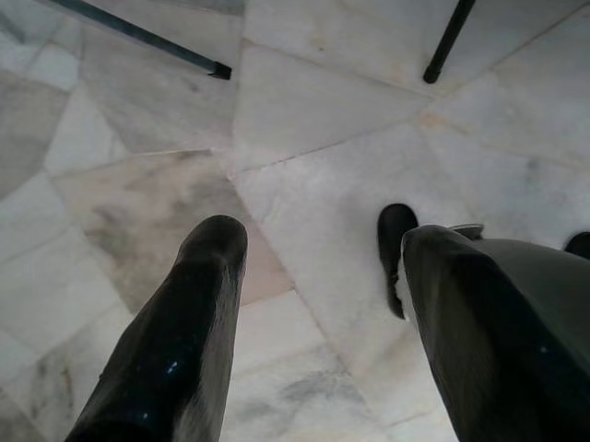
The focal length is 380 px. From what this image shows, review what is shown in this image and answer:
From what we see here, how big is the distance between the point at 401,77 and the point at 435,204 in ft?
0.718

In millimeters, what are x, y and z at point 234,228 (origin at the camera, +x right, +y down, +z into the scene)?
(-16, 2, 95)

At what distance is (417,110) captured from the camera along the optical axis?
62.4cm

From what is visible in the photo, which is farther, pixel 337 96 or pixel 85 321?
pixel 85 321

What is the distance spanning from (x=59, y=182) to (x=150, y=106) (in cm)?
23.8

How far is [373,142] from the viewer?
0.635m

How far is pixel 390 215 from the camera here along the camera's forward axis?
625 millimetres

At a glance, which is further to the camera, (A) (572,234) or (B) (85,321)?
(B) (85,321)

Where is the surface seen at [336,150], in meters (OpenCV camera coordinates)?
(0.061, -0.119, 0.643)

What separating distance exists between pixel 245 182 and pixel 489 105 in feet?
1.390

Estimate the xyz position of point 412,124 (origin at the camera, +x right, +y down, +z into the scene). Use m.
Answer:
(0.187, -0.160, 0.626)

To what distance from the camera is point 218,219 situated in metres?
0.097

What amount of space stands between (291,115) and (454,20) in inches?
10.96

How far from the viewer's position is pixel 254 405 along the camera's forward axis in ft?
2.244

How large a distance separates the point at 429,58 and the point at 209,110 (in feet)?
1.252

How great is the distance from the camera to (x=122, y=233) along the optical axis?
0.707 metres

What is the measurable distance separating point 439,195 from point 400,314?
210 millimetres

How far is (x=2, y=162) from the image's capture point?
0.740 m

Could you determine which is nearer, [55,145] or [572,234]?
[572,234]

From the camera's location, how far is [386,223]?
2.051ft

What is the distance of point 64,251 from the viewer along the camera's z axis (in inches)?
28.82
